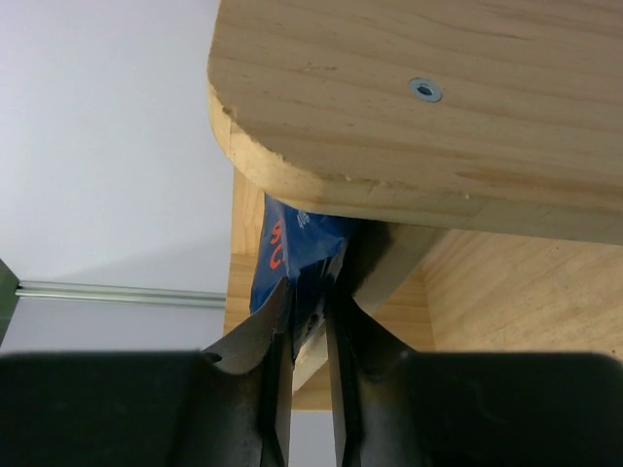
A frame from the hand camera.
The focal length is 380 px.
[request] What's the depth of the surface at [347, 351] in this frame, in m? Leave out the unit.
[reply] 0.08
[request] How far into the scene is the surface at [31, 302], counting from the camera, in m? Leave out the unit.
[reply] 0.83
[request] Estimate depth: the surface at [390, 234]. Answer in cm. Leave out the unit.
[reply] 11
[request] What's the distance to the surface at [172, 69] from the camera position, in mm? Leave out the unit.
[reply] 457
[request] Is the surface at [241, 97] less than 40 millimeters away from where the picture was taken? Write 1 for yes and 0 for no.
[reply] 0
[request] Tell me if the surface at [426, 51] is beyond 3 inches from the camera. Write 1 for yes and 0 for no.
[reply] 1
